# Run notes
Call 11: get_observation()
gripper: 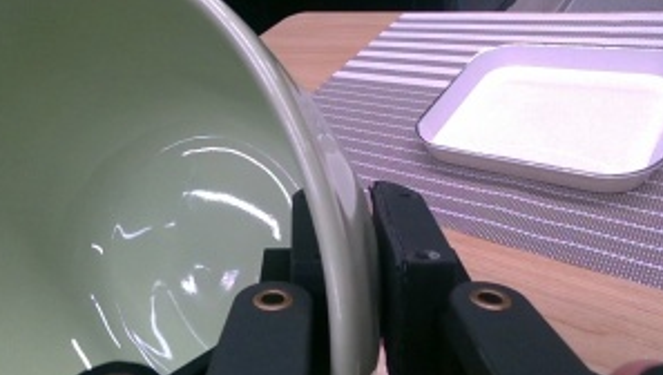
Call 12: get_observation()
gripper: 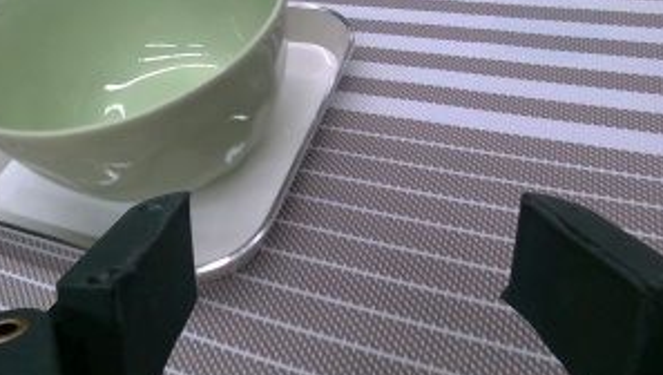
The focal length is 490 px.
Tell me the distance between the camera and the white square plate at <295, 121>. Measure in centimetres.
The z-distance from the camera to the white square plate at <295, 121> is 21.6 centimeters.
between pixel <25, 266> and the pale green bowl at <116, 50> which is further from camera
Between pixel <25, 266> and the pale green bowl at <116, 50>, the one lying at greater depth is the pale green bowl at <116, 50>.
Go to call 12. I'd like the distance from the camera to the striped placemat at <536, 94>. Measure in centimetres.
The camera is separated from the striped placemat at <536, 94> by 21.1 centimeters.
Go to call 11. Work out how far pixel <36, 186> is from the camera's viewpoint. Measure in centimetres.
Pixel <36, 186> has a depth from the camera of 16.6 centimeters.
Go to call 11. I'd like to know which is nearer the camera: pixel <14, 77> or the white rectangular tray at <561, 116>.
Comparing how far pixel <14, 77> and the white rectangular tray at <561, 116> are from the camera, the nearer is pixel <14, 77>.
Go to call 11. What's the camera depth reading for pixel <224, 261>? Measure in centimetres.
Measured from the camera, pixel <224, 261> is 16.6 centimeters away.
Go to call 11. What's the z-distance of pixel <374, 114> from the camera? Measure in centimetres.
The depth at pixel <374, 114> is 41.3 centimeters.
